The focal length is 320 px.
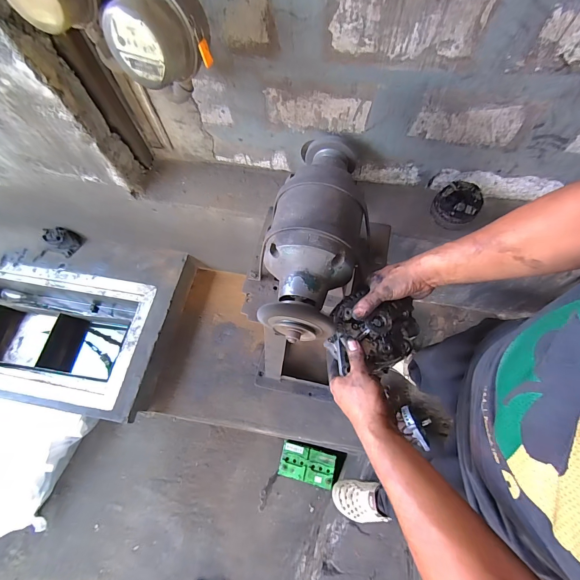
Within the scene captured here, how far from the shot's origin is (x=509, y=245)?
1.380ft

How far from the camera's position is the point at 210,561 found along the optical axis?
1745 mm

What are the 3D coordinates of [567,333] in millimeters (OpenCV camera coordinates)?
(235, 36, 268)

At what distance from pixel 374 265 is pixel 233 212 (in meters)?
0.614

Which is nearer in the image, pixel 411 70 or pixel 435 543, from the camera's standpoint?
pixel 435 543

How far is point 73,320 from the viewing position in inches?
61.76

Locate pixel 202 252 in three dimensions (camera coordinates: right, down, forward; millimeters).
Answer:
(-397, -172, 1441)

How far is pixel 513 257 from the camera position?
1.399 ft

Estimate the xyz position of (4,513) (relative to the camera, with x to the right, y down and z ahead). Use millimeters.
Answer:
(-1531, 1199, 1706)

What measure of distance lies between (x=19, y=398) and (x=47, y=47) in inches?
47.66

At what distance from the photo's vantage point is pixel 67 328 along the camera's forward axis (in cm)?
154.7

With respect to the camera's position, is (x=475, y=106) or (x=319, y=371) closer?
(x=475, y=106)

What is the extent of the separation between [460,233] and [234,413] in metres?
1.079

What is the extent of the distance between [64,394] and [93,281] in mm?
500

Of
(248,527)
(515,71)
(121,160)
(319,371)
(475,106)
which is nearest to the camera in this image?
(515,71)

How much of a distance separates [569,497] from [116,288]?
1.574m

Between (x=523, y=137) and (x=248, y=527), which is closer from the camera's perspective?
(x=523, y=137)

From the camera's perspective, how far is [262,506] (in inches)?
72.41

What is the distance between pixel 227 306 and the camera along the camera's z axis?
1.519 metres

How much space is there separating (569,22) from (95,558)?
286.8 centimetres

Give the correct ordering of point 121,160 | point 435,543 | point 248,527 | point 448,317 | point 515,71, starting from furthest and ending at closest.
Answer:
point 248,527, point 448,317, point 121,160, point 515,71, point 435,543

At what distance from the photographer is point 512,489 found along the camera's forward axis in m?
0.305

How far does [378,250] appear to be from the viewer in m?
0.733
